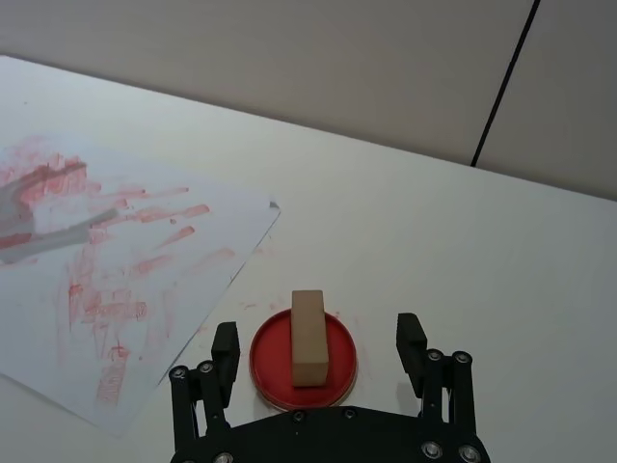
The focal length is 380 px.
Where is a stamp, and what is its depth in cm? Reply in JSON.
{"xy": [309, 337], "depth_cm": 21.6}
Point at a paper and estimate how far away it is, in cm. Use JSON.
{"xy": [116, 241], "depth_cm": 30.6}
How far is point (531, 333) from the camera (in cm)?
26.8
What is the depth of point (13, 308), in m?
0.263
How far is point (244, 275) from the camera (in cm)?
29.2
